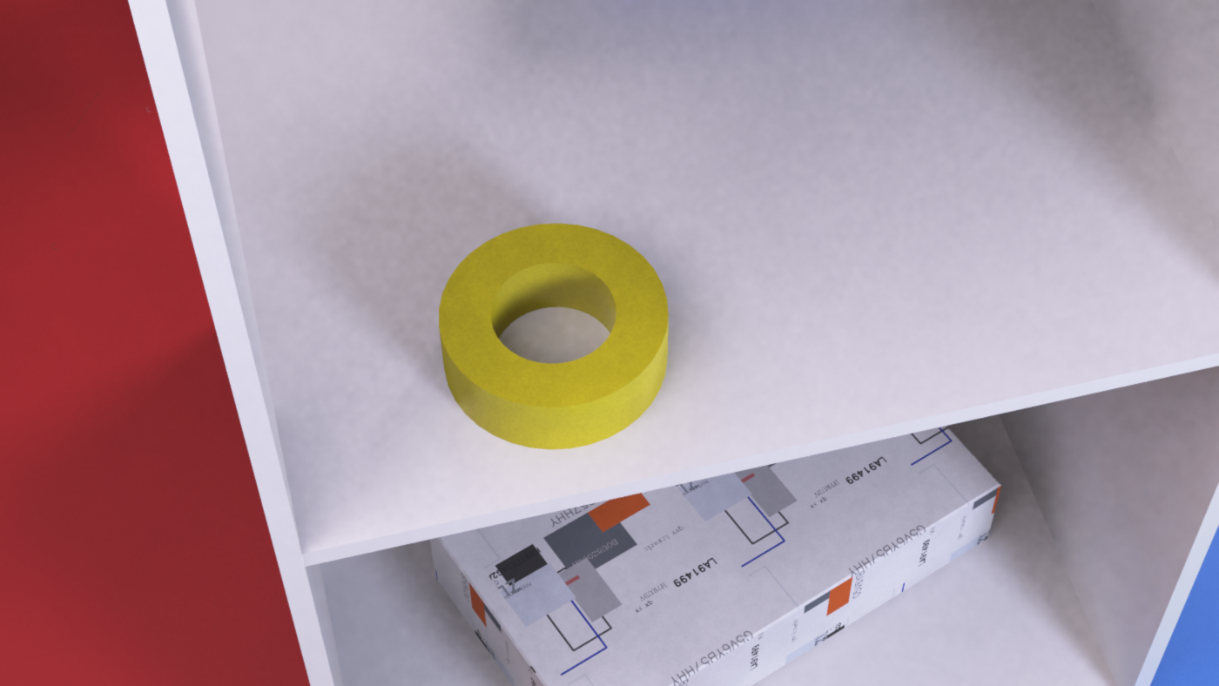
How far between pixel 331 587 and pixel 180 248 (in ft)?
0.58

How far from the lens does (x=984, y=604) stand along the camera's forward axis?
2.474 ft

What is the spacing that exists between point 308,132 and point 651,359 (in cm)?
13.5

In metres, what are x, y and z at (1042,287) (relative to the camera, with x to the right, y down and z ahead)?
(0.116, -0.015, 0.570)

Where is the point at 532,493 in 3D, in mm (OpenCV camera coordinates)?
(-19, 37, 534)

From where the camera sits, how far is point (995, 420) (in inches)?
31.49

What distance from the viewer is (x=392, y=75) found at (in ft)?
2.03

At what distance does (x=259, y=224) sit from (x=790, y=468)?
0.776ft

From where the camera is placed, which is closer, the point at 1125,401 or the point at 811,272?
the point at 811,272

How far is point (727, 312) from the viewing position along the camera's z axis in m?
0.57

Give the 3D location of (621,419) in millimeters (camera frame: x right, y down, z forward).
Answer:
(3, 19, 540)

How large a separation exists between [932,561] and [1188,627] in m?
0.09

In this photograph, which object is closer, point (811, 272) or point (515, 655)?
point (811, 272)

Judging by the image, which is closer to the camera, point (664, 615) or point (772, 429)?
point (772, 429)

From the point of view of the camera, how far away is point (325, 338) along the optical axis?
56.3cm

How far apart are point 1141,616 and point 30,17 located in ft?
1.78

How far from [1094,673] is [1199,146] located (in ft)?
0.75

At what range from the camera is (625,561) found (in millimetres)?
722

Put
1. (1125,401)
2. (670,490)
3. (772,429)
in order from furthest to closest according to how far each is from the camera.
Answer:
(670,490) > (1125,401) > (772,429)

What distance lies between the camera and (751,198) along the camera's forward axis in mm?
589

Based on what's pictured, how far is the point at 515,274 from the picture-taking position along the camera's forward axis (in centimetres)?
55.1

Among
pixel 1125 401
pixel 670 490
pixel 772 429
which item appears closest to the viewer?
pixel 772 429

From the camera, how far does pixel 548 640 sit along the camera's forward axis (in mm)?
705
